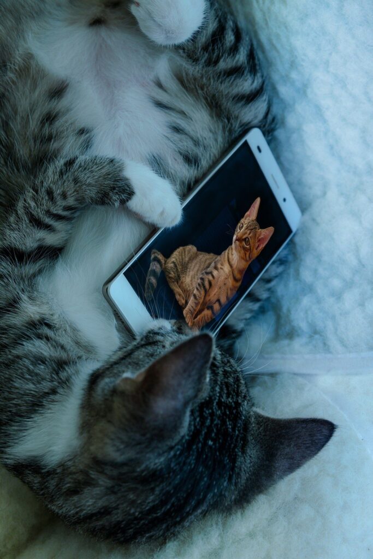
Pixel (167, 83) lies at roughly 20 inches from the camera.
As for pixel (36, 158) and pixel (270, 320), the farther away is pixel (270, 320).
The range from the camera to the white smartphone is 20 inches.
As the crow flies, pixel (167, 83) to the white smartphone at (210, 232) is 4 inches.
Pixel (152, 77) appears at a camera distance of 20 inches.
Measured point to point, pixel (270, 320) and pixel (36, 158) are 8 inches apart.
